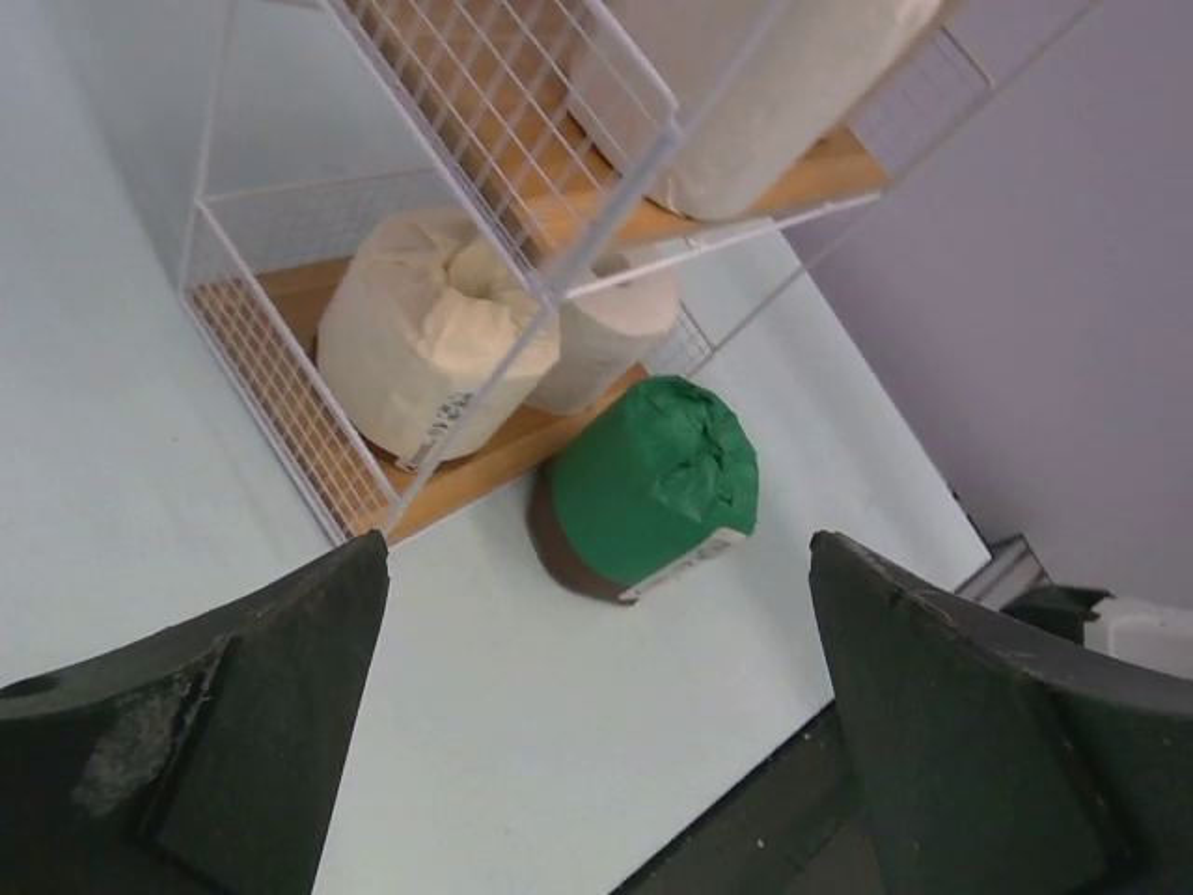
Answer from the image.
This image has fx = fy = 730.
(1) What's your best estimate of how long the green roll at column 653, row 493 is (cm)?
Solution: 14.9 cm
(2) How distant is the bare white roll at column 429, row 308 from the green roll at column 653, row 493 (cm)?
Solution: 15.1 cm
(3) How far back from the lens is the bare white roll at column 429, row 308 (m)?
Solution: 0.348 m
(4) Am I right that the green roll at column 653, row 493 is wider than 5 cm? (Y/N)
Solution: Y
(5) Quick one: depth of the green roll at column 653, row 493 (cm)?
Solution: 39.7 cm
